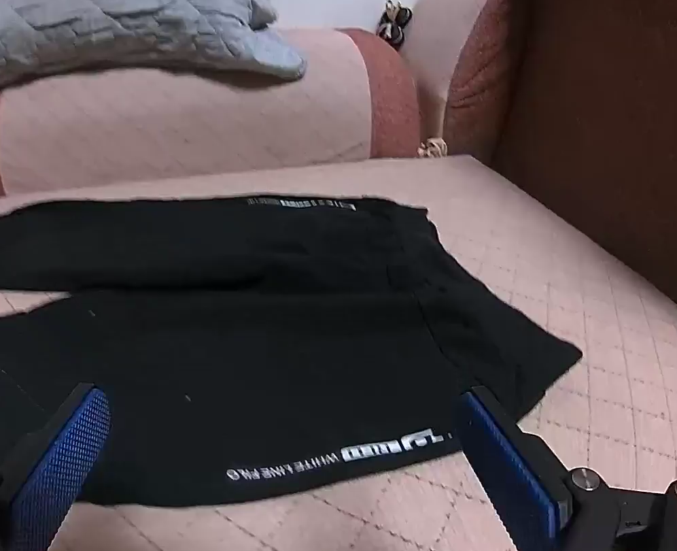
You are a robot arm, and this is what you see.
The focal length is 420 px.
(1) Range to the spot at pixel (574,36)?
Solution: 48.1cm
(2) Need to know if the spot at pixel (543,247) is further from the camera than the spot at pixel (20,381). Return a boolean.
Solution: true
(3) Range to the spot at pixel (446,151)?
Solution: 70.0cm
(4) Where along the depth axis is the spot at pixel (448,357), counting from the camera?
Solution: 25.2cm
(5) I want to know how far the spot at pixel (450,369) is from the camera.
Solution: 24.5cm
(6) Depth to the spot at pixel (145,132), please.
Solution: 55.4cm
